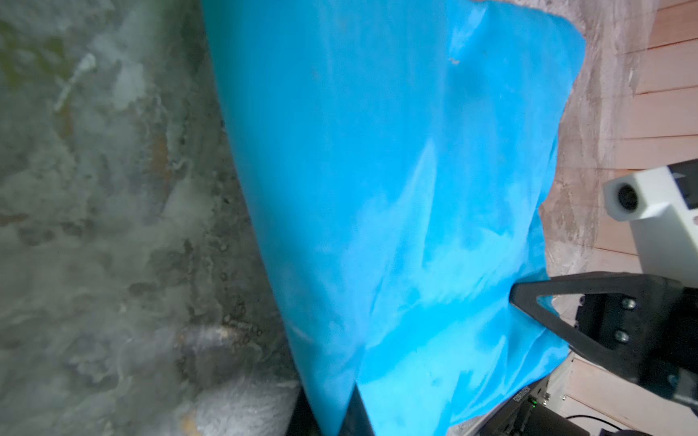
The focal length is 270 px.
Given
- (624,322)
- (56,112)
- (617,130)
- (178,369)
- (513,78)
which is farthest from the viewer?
(617,130)

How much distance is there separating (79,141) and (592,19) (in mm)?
376

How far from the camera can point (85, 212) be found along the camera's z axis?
0.061 m

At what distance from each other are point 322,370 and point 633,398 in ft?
2.362

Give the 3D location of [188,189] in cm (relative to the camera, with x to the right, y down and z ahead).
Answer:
(-4.7, -0.8, 7.5)

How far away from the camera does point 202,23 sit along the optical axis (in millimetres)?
71

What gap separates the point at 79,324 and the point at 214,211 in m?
0.042

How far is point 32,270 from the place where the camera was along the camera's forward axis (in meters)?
0.057

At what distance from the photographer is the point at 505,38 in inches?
5.20

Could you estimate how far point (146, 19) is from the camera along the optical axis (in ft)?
0.210

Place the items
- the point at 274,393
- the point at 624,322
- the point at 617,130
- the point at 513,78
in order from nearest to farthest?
1. the point at 274,393
2. the point at 513,78
3. the point at 624,322
4. the point at 617,130

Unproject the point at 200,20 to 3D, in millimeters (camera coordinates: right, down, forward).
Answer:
(-40, -49, 71)

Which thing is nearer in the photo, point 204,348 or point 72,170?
point 72,170

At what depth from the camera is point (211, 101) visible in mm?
75

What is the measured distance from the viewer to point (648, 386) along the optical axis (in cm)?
18.2

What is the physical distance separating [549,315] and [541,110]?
134 millimetres

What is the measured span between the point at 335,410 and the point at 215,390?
4.7cm

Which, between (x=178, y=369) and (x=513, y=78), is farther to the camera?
(x=513, y=78)

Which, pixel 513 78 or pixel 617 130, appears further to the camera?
pixel 617 130

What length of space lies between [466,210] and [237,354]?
0.353 feet

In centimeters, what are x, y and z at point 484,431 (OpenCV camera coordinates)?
(13.9, 20.7, 28.3)

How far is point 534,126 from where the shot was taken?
6.07 inches

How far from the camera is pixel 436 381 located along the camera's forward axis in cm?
14.4
